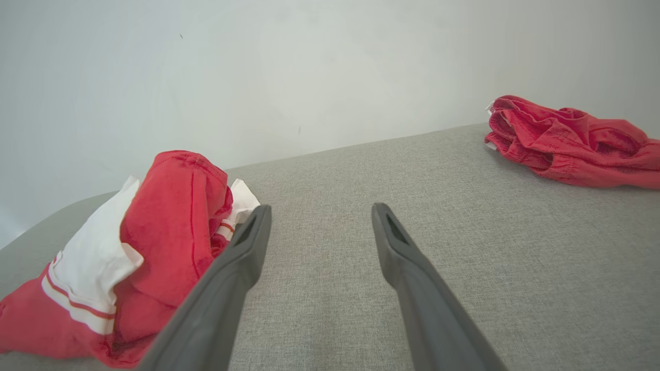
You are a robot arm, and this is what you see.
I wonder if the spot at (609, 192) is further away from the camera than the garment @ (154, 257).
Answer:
yes
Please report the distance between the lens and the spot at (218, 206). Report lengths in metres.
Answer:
about 0.246 m
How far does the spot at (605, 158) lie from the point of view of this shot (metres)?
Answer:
about 0.225 m
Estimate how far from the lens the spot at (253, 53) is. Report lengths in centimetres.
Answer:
about 52.4 cm
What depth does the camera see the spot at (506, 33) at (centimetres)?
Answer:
about 46.8 cm
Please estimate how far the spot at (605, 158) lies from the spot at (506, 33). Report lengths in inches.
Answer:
about 15.1 in
